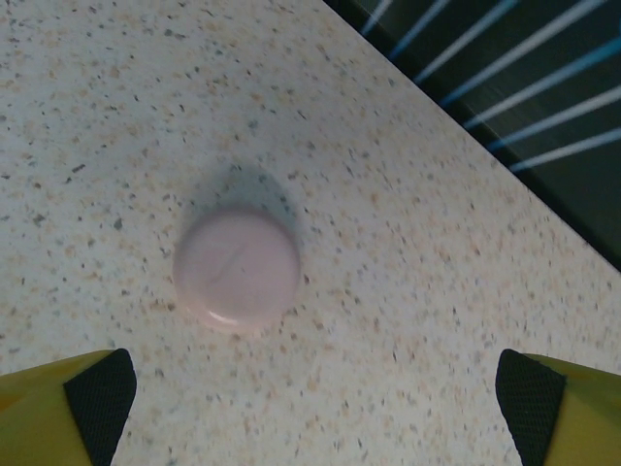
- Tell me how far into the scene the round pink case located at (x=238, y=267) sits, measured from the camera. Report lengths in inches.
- about 6.2 in
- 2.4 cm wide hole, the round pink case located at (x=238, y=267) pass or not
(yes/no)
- no
